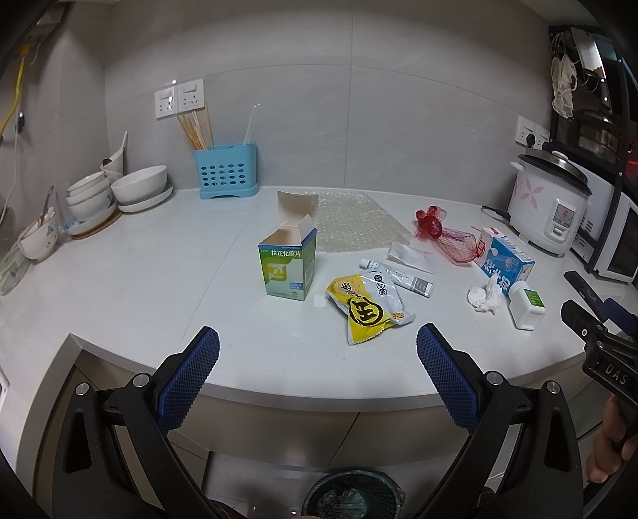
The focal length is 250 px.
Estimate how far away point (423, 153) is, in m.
0.56
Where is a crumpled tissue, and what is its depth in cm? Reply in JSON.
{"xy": [486, 298], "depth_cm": 28.2}
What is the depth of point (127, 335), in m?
0.23
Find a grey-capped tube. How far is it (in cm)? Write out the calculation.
Position in the image: (398, 275)
Endpoints: (361, 262), (431, 291)
Span in the image = √((431 − 361)² + (291 − 262)²) = 76 px
True span ≈ 10.6 cm
Depth = focal length × true span / span in the image = 250 × 10.6 / 76 = 34.9 cm
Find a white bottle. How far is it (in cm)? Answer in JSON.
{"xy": [526, 305], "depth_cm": 23.1}
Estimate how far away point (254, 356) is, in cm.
22.6
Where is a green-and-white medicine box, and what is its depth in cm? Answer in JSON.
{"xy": [287, 262], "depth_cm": 26.4}
